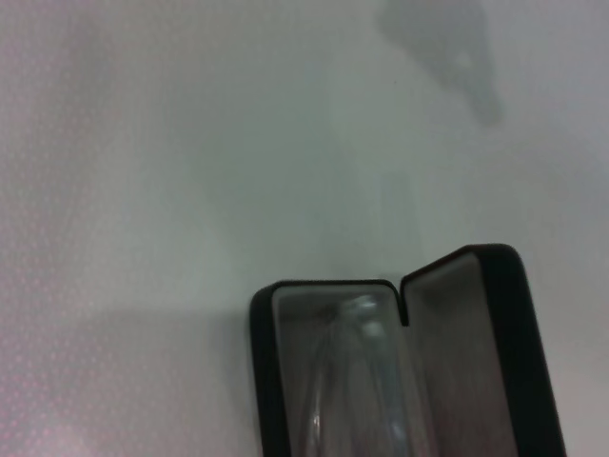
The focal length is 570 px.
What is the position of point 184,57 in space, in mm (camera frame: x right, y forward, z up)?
(-51, 232, 69)

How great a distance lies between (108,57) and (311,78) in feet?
0.294

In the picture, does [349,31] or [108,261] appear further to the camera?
[349,31]

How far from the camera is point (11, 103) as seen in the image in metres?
0.189

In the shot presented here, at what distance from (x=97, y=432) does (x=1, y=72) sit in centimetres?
11.9

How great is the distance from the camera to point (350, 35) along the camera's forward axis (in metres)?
0.285

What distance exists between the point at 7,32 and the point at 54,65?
1.7 centimetres

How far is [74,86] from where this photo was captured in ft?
0.665

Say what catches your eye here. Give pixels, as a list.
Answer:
- case [262,381]
- clear glasses [358,375]

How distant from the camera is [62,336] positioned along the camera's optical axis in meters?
0.178

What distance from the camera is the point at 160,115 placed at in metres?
0.219

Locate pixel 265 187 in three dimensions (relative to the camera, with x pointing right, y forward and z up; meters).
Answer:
(-0.018, 0.233, 0.017)

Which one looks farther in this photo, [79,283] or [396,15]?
[396,15]

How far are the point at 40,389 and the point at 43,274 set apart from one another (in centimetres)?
3.4

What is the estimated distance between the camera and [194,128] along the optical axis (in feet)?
0.738

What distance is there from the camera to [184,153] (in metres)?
0.219

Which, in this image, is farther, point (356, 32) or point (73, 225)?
point (356, 32)

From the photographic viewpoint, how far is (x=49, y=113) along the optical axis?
0.195m
